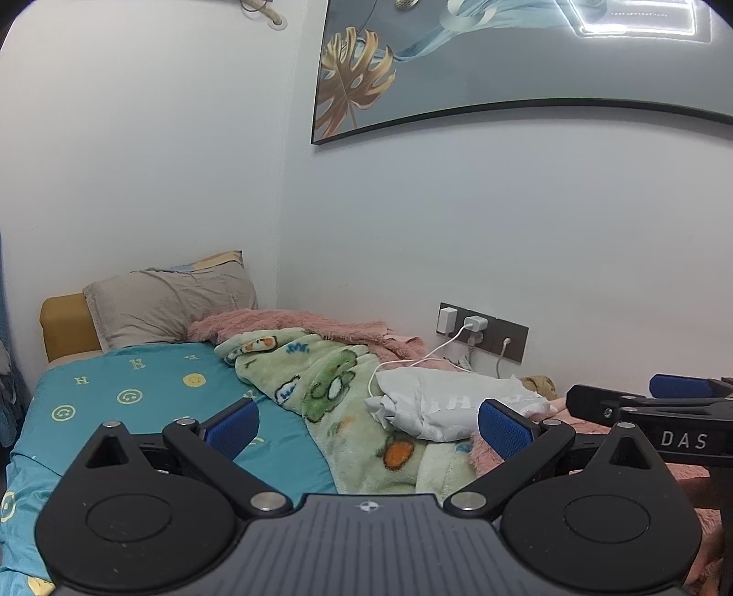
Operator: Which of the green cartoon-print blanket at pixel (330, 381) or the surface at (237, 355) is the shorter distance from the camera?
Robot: The green cartoon-print blanket at pixel (330, 381), by the look of it.
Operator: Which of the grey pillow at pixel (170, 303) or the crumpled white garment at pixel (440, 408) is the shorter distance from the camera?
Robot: The crumpled white garment, by the look of it.
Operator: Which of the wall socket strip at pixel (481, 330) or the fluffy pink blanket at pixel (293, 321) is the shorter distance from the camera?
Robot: The wall socket strip, by the look of it.
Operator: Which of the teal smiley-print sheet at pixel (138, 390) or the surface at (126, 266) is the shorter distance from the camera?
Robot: The teal smiley-print sheet at pixel (138, 390), by the look of it.
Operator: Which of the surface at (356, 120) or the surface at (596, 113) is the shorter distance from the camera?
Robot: The surface at (596, 113), by the look of it.
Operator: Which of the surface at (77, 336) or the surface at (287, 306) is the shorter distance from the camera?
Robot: The surface at (77, 336), by the look of it.
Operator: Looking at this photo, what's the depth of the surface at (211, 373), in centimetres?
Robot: The depth is 95.1 cm.
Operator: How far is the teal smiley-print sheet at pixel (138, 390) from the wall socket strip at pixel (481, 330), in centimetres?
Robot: It's about 93.5 cm.
